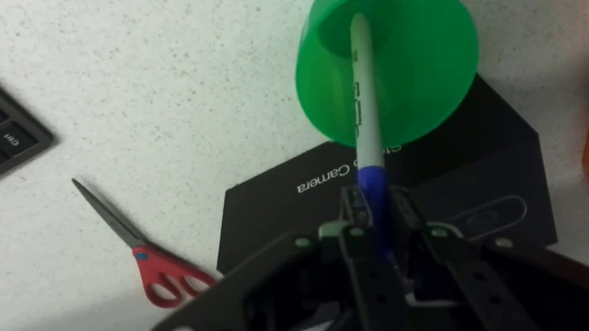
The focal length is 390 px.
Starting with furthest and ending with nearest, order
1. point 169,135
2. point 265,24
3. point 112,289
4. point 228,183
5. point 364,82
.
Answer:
point 112,289 > point 228,183 > point 169,135 > point 265,24 > point 364,82

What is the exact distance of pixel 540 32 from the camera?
0.775 feet

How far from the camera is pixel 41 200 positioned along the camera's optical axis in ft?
1.000

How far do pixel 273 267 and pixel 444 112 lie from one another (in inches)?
5.25

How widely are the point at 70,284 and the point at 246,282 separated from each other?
1.150ft

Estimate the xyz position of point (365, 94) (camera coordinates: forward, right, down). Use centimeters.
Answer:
(18.2, 3.4, -3.4)

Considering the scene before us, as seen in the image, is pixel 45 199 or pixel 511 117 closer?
pixel 511 117

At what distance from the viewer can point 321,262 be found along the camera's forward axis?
11.9cm

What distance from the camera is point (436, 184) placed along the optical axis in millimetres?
206

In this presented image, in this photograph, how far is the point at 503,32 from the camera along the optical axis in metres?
0.235

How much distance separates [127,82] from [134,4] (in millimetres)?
50

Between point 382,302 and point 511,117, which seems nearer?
point 382,302

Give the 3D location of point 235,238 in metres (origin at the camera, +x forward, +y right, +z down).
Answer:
(0.259, -0.040, 0.049)

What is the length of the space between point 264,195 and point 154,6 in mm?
137

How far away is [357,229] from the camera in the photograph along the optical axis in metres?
0.128

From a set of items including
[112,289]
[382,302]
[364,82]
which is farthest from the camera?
[112,289]

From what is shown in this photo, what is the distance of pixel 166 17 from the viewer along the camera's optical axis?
0.221 metres

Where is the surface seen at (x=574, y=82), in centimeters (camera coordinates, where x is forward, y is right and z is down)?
(25.9, 19.1, -5.6)

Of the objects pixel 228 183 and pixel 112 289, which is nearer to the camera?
pixel 228 183

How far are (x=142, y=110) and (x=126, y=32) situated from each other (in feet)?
0.172

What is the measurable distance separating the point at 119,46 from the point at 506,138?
0.223 meters

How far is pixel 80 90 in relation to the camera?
24.7 centimetres

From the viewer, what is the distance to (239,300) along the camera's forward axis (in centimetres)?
9.5
